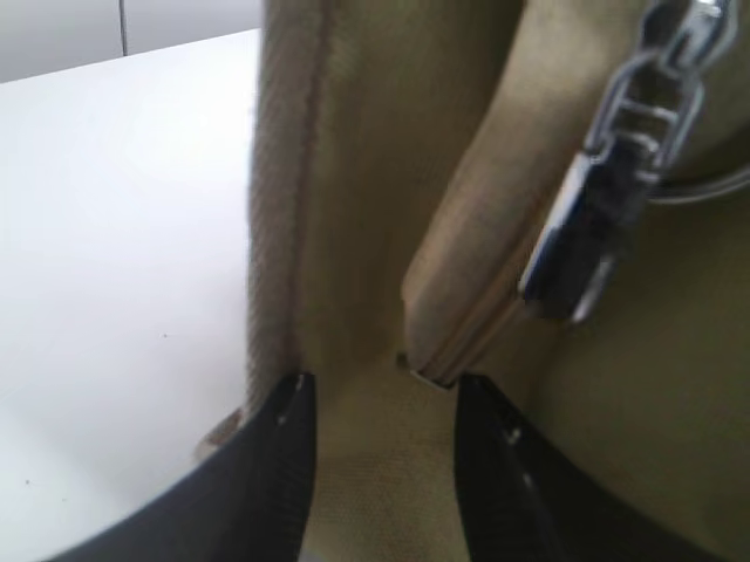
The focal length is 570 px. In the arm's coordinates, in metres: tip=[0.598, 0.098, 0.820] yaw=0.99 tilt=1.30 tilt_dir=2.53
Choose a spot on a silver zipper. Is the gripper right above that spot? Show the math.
Silver zipper: pixel (598, 224)
Going straight down, the gripper lands at: (367, 518)
Error right in the image: about 0.023 m
Error up in the image: about -0.011 m (as if seen from straight overhead; perspective puts the point's pixel above the landing spot)
Image right, in the arm's axes = (cos(yaw), sin(yaw)) = (cos(0.99), sin(0.99)) = (0.549, 0.836)
Image up, in the arm's axes = (-sin(yaw), cos(yaw)) = (-0.836, 0.549)
Move = error right * image right + error up * image up = 0.023 * (0.549, 0.836) + (-0.011) * (-0.836, 0.549) = (0.022, 0.013) m
New position = tip + move = (0.598, 0.098) + (0.022, 0.013) = (0.620, 0.111) m
Length of the move = sqrt(0.022^2 + 0.013^2) = 0.026 m
Lined up (within 0.02 m)? 0.026 >= 0.02, so no
